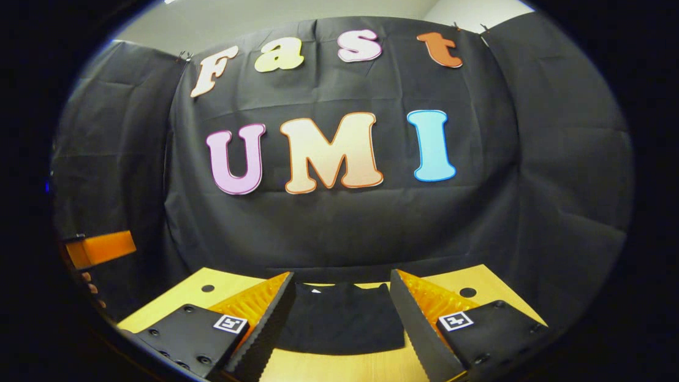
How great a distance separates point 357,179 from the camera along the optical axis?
0.70 meters

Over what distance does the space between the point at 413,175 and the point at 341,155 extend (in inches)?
10.61

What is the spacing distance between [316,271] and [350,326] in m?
0.41

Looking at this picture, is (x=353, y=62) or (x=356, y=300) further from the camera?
(x=353, y=62)

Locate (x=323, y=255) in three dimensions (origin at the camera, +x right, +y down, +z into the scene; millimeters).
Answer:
(-59, 282, 740)

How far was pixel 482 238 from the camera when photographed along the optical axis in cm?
69.8

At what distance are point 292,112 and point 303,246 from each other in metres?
0.58

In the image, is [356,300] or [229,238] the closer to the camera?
[356,300]

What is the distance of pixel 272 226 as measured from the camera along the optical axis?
0.74m

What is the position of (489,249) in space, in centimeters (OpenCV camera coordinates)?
(69.0, 29.4, 70.1)

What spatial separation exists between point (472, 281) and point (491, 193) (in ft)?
1.41

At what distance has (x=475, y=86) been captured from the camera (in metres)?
0.61

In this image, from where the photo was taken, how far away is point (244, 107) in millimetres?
696

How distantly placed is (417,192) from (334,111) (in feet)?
1.48

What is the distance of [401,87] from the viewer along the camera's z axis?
665 millimetres

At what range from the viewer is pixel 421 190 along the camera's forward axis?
2.247ft

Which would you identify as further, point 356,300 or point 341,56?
point 341,56

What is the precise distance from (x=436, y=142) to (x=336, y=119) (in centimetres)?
37.5

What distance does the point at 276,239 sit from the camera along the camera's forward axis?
2.438 ft

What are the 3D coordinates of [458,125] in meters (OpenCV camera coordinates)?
(0.455, -0.293, 0.647)

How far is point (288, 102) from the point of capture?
0.70 metres
